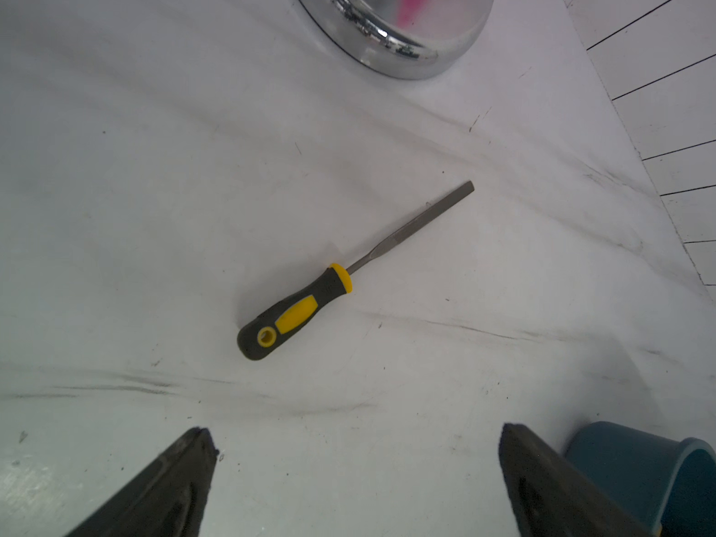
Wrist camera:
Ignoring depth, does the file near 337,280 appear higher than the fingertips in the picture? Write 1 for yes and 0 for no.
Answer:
1.
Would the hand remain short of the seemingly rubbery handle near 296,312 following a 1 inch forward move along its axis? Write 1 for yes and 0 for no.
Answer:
1
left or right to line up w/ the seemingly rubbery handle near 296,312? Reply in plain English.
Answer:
The seemingly rubbery handle near 296,312 lies to the gripper's left.
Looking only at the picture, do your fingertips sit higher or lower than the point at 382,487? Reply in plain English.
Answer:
The fingertips are higher in the picture.
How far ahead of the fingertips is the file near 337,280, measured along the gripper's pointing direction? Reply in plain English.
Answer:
To be level with the file near 337,280, the gripper must still advance 3.0 inches.
